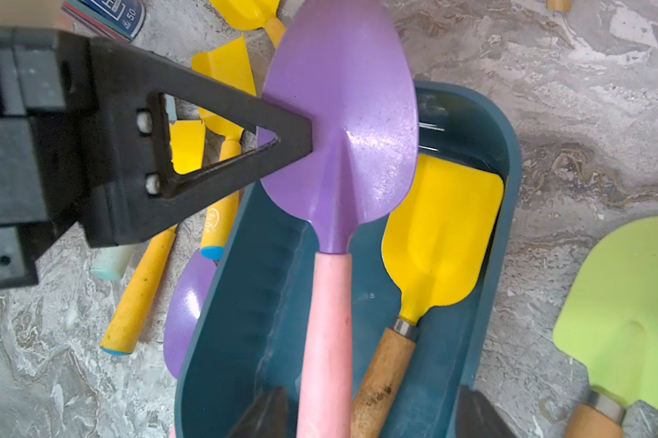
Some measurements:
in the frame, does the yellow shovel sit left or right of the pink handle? Right
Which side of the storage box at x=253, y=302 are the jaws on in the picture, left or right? Right
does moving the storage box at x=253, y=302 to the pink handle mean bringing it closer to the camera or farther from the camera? Closer
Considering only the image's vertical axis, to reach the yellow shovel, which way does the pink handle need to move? Up
